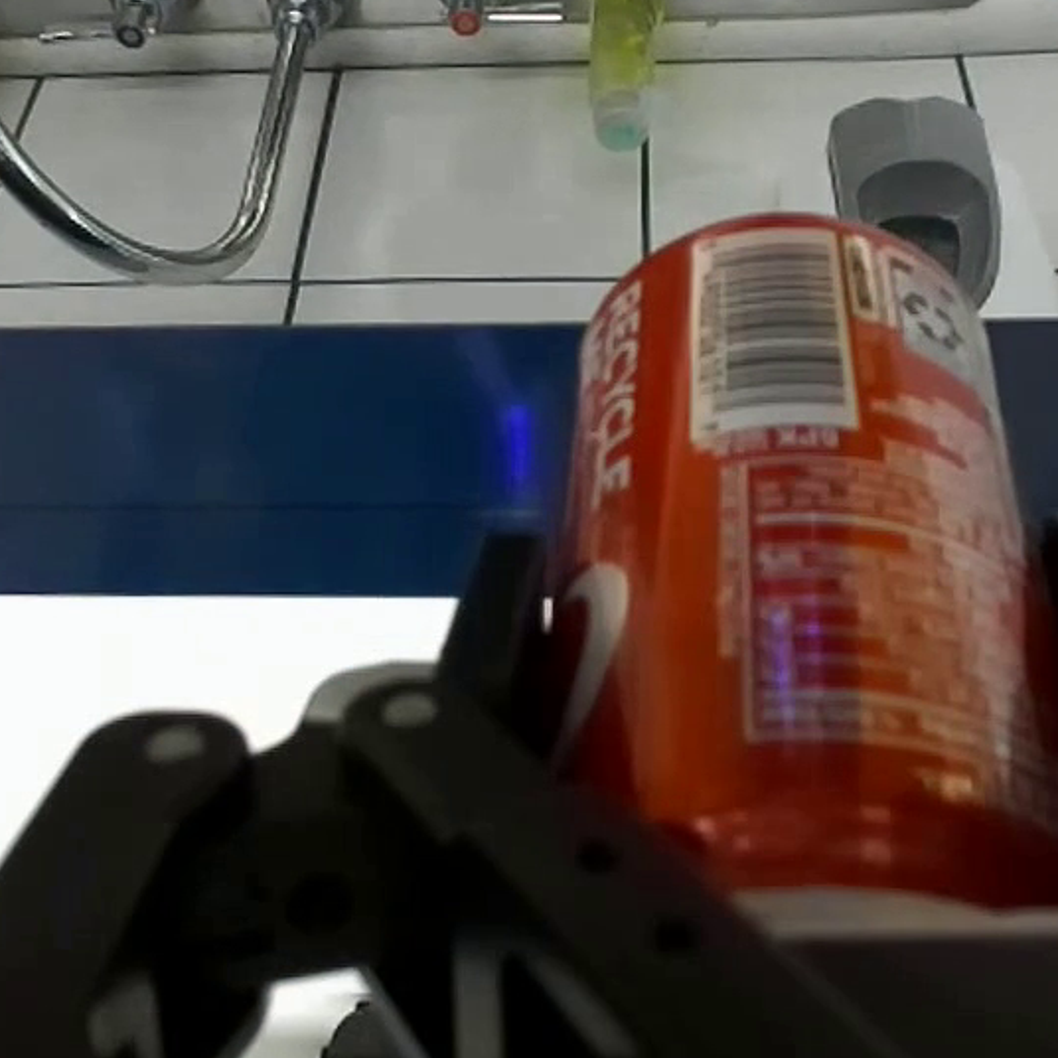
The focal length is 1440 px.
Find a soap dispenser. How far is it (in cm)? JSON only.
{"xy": [916, 168], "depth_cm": 69.0}
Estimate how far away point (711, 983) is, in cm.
8.1
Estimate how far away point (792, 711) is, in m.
0.126
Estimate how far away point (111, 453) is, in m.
0.302
